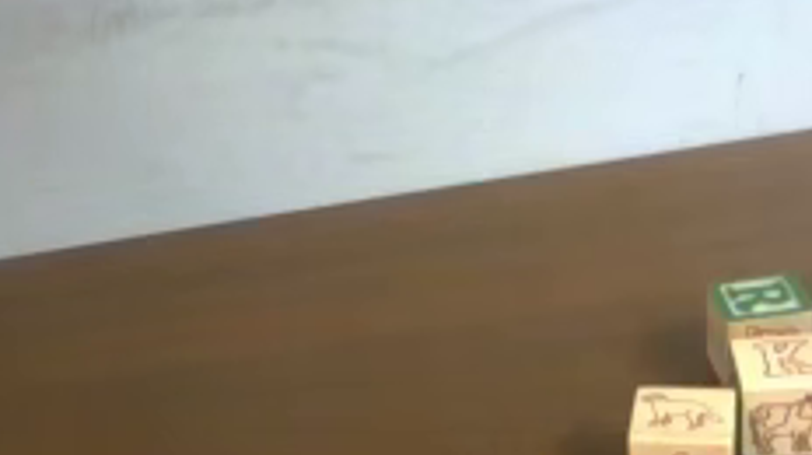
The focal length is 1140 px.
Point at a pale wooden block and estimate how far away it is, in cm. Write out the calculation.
Pixel: (684, 418)
Edges: (628, 451), (733, 451)
Size in pixels = 733 - 628 = 105 px
Real size ~ 3.0 cm
Distance = focal length * real size / size in pixels = 1140 * 3.0 / 105 = 32.6 cm
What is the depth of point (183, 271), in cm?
59.6
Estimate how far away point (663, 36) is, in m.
0.56
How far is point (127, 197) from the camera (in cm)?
63.6
